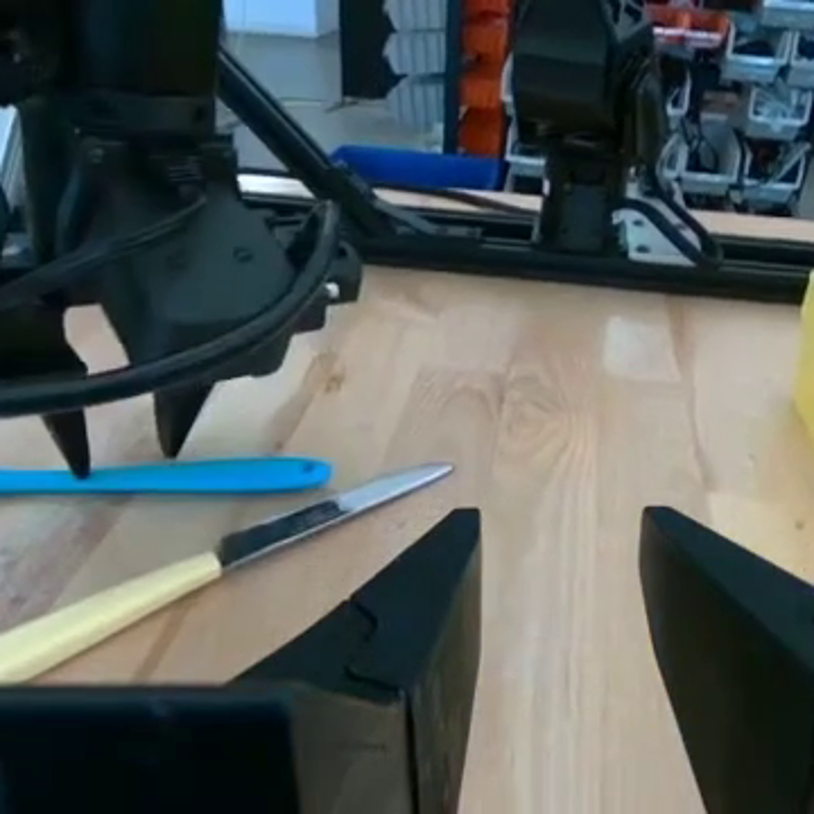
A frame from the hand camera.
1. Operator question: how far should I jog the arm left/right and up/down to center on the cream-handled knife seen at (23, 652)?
152 mm to the left / 91 mm down
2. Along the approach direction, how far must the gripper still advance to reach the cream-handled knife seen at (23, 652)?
83 mm
